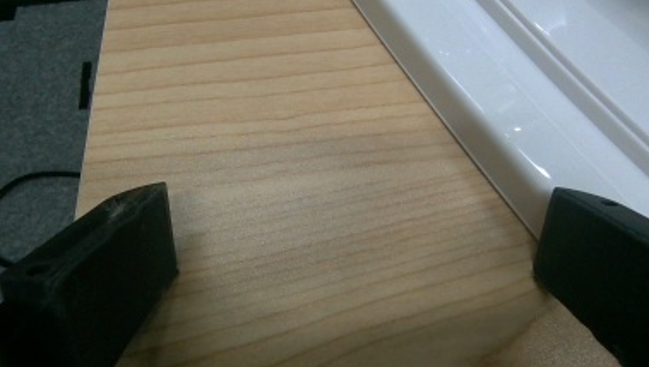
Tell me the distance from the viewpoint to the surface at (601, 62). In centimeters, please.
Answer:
12.4 cm
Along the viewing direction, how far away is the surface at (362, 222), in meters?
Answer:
0.101 m
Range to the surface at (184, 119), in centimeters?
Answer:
11.4 cm
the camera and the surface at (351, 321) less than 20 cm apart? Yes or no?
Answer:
yes
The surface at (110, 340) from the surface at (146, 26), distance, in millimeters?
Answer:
111 mm
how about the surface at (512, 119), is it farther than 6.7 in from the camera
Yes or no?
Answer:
no
